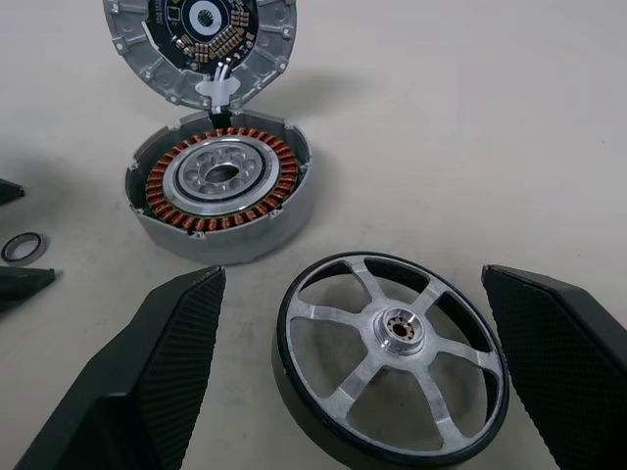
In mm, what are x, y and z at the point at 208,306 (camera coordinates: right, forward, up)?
(-23, 90, -16)

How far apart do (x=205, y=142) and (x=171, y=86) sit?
0.04 meters

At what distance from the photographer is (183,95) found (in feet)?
0.70

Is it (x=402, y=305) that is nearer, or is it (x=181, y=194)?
(x=402, y=305)

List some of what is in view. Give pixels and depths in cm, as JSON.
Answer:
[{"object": "spoked rotor", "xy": [392, 367], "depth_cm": 12.9}]

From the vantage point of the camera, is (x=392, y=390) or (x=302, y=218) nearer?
(x=392, y=390)

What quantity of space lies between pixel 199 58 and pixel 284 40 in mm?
47

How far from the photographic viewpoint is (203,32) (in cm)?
20.2

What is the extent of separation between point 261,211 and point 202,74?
0.291 feet

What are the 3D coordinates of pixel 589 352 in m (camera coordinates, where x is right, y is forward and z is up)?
(0.047, 0.064, -0.019)

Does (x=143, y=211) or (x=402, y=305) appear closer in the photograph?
(x=402, y=305)

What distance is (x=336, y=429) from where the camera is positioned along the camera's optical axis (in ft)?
0.38

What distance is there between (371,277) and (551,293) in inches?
3.25

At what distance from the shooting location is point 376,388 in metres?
0.15

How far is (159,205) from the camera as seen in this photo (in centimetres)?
18.9

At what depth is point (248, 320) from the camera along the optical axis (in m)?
0.17

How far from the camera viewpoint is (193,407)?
0.08 m

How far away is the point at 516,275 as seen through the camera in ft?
0.29
